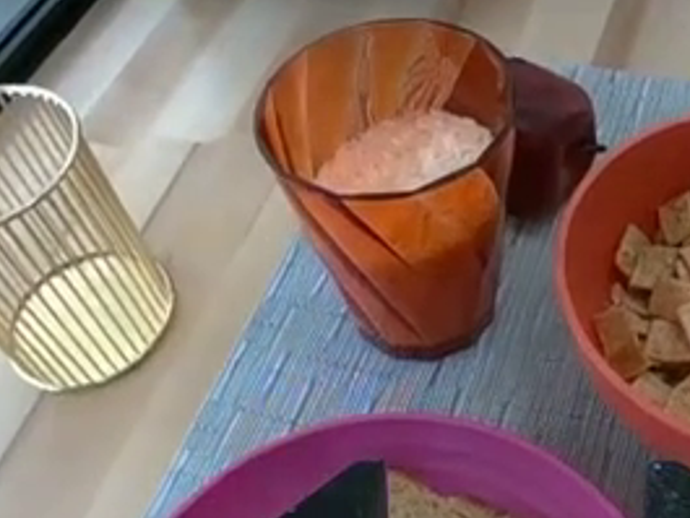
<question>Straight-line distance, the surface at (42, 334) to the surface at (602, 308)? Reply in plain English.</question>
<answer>The surface at (42, 334) and the surface at (602, 308) are 227 mm apart.</answer>
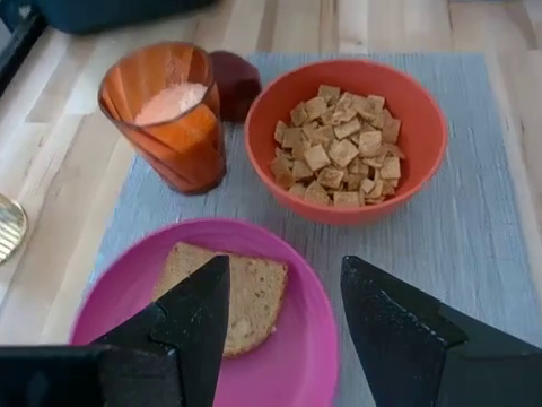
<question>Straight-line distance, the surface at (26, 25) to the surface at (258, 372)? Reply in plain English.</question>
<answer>The surface at (26, 25) and the surface at (258, 372) are 539 mm apart.</answer>
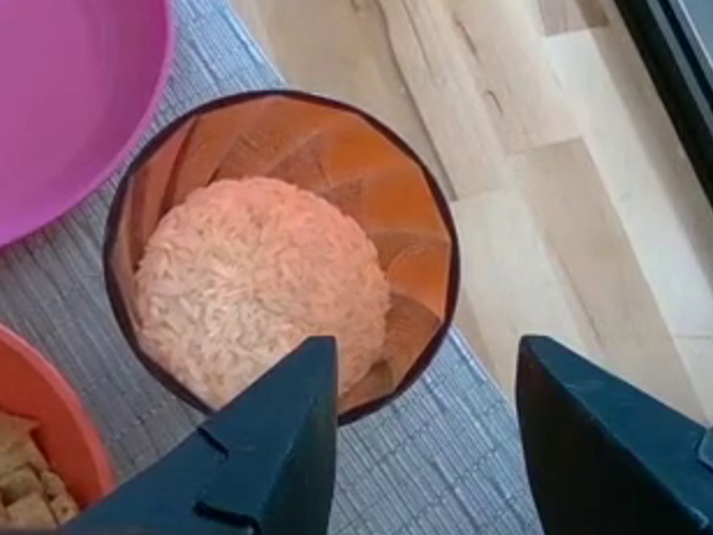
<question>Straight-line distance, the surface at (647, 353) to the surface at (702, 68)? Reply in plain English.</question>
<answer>The surface at (647, 353) and the surface at (702, 68) are 149 mm apart.</answer>
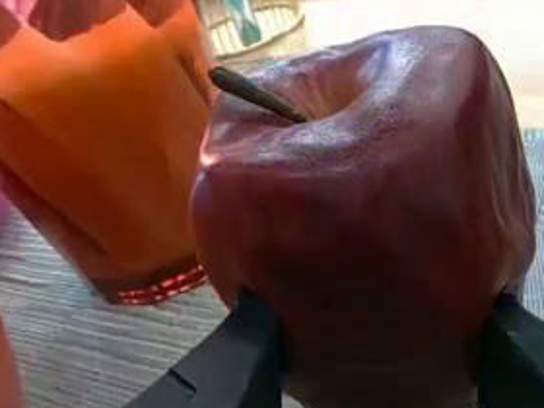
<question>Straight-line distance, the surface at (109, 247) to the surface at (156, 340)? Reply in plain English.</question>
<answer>The surface at (109, 247) and the surface at (156, 340) are 32 mm apart.</answer>
